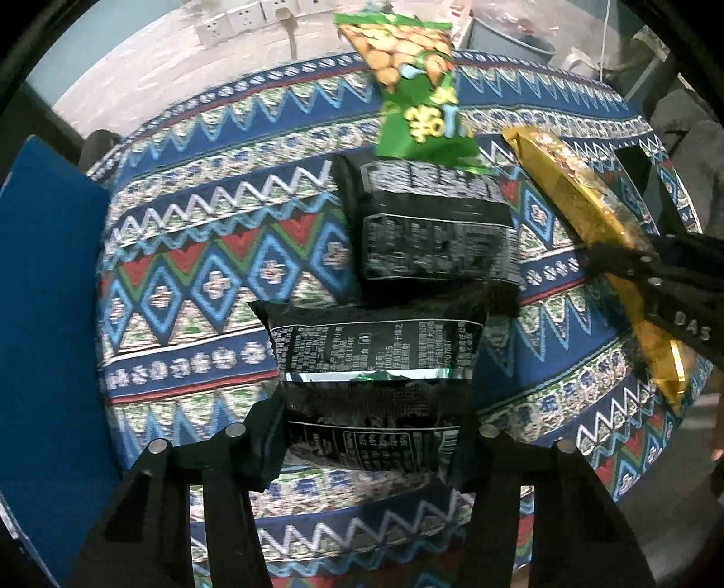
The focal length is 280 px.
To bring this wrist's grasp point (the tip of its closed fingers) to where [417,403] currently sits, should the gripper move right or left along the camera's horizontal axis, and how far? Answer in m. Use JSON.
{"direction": "right", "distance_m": 0.018}

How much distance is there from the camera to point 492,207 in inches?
5.03

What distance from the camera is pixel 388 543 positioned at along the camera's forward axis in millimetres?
103

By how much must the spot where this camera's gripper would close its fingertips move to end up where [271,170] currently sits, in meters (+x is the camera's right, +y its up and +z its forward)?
(-0.056, 0.120, 0.026)

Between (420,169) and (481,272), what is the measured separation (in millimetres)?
61

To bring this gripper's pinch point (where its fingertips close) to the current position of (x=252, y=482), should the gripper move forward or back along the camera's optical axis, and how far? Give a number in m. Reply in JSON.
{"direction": "back", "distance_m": 0.071}

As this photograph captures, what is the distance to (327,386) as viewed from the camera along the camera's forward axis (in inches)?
3.23

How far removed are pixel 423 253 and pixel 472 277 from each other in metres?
0.026

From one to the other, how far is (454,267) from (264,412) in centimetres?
10.0

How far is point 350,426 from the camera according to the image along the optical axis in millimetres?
79

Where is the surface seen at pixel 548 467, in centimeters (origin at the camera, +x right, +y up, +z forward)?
(5.3, -4.5, 5.4)

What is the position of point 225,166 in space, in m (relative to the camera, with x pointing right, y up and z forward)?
(-0.094, 0.096, 0.160)

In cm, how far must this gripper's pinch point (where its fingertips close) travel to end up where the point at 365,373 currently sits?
5.1

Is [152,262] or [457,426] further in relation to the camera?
[152,262]

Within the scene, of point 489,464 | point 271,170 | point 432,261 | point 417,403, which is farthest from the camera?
point 271,170

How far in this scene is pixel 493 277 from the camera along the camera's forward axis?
0.123 m

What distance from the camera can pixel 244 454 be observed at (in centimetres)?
6.5

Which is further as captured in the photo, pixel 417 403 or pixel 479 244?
pixel 479 244

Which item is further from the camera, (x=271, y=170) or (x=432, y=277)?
(x=271, y=170)

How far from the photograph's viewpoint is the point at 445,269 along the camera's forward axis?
12.3cm

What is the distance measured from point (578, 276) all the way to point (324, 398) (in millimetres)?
172

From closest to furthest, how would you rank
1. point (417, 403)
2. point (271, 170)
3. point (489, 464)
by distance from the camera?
point (489, 464), point (417, 403), point (271, 170)

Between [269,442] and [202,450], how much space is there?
2.1 cm

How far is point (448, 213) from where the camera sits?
124 mm

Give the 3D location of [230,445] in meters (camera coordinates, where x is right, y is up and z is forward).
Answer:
(-0.036, -0.039, 0.064)

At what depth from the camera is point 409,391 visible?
0.265 feet

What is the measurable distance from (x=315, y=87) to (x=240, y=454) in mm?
259
